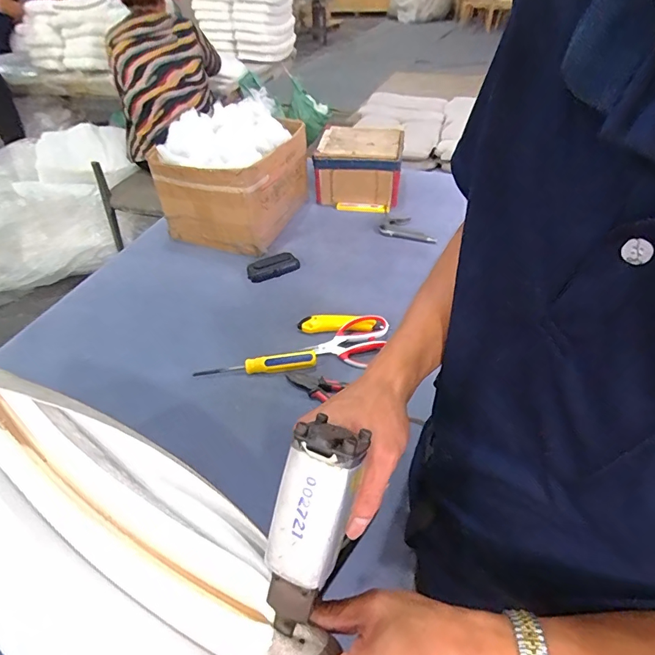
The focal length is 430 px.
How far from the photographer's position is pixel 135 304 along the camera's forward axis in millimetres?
844

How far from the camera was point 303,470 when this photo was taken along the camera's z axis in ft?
0.81

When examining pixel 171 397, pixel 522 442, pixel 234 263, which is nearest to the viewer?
pixel 522 442

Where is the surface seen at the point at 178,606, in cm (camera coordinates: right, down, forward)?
(-10.9, 20.4, 31.3)

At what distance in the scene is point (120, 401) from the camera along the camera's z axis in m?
0.67

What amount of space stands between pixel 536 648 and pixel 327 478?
159 mm

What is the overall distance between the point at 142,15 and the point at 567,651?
203.8cm

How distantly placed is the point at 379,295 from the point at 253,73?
2.01 m

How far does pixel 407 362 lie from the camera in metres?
0.34

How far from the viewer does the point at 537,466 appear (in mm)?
273

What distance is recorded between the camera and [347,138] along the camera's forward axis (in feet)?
3.67

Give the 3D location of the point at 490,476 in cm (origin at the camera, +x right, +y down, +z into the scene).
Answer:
(12.0, 11.0, 31.6)

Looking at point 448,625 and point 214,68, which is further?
point 214,68

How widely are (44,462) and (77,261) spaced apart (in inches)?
83.26

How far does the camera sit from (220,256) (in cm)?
96.1

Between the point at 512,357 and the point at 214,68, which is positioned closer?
the point at 512,357

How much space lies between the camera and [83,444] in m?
0.37

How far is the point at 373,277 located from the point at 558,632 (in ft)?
2.30

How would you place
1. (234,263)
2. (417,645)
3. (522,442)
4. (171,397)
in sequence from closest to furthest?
(417,645) → (522,442) → (171,397) → (234,263)

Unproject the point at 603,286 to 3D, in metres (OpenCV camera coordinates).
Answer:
(0.130, -0.019, 0.202)

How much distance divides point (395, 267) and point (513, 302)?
66.3cm

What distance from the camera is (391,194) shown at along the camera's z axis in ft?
3.50

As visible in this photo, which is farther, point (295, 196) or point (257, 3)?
point (257, 3)
